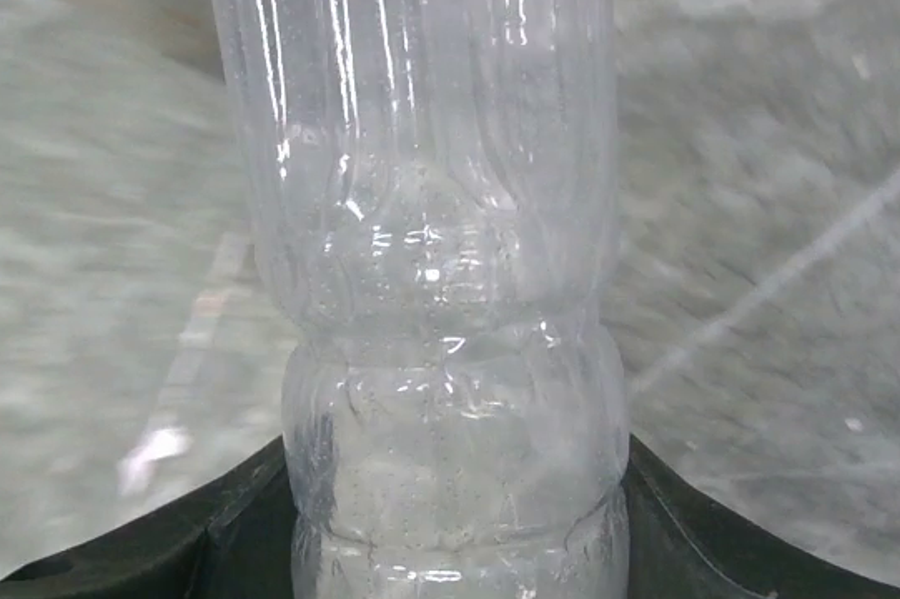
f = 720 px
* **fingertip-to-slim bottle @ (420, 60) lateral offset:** Left: 0.006 m.
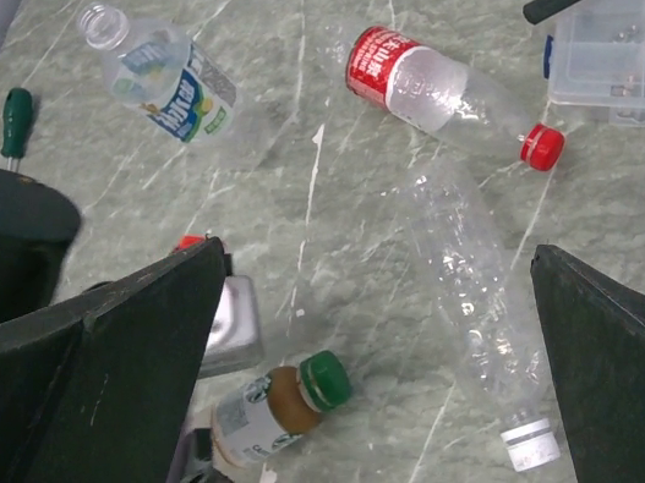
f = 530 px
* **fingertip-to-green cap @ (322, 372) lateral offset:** Left: 0.046 m.
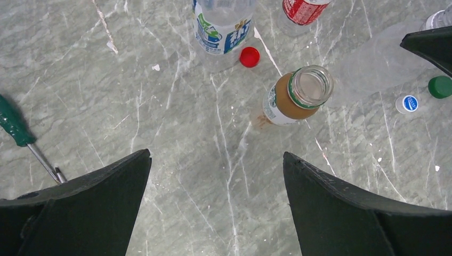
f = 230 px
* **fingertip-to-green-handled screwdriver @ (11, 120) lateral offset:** Left: 0.291 m.
